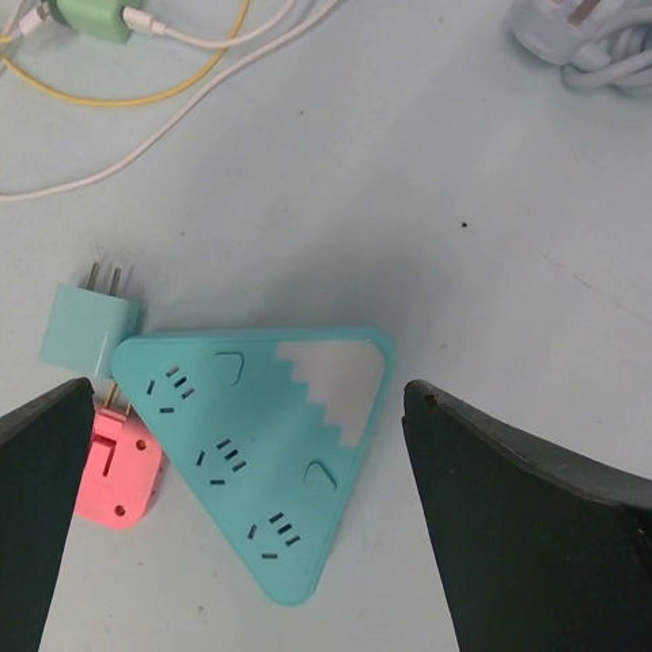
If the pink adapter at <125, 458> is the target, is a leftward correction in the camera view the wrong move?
No.
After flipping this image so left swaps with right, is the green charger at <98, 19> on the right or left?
Right.
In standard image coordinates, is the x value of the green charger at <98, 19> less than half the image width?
Yes.
